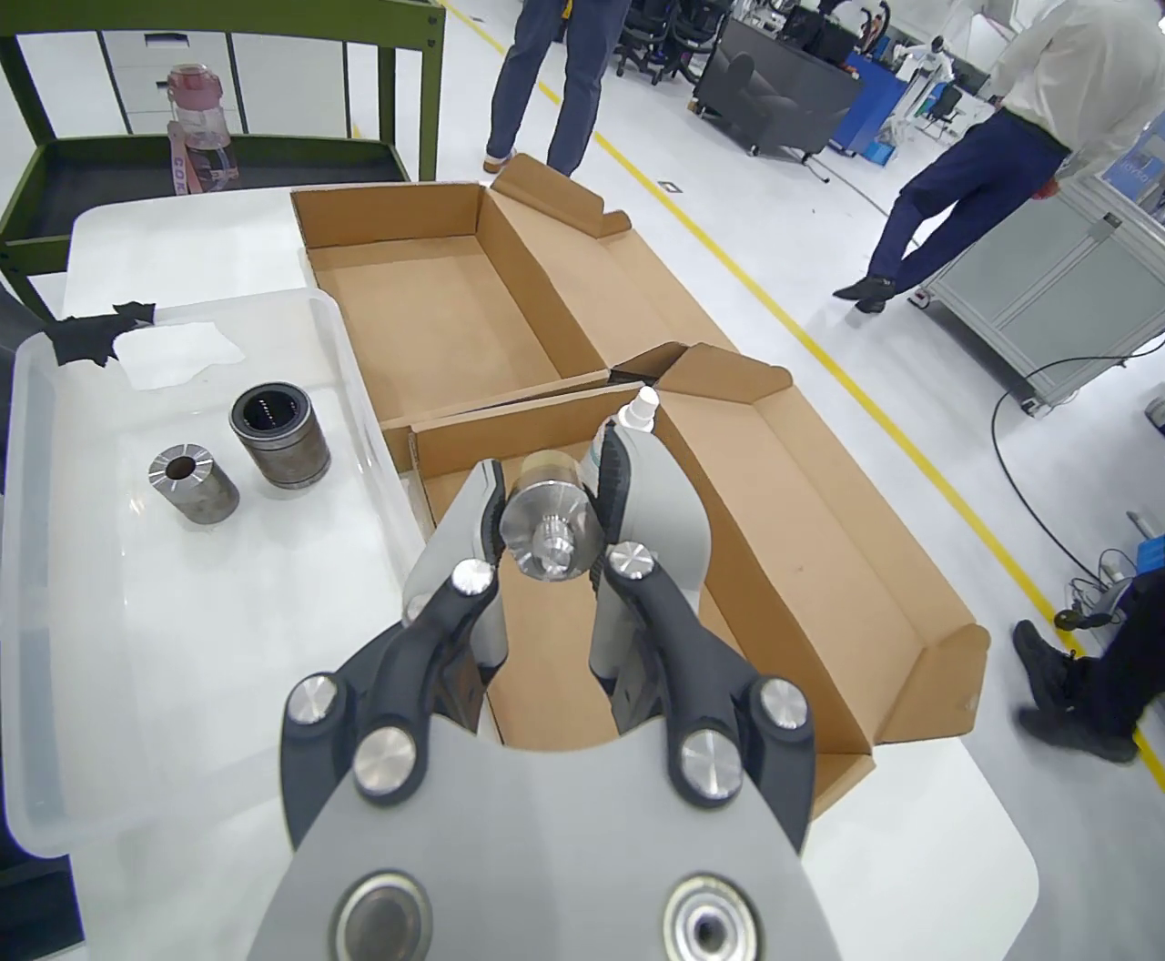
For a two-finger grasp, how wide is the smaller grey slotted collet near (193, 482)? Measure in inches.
1.6 in

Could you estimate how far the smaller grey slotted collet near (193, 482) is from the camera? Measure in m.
0.279 m

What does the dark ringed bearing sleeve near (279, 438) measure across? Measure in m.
0.052 m

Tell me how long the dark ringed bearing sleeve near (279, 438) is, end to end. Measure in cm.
8.1 cm

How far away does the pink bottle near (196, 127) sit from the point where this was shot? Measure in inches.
26.1 in

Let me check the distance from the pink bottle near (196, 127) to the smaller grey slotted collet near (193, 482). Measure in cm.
77.3 cm

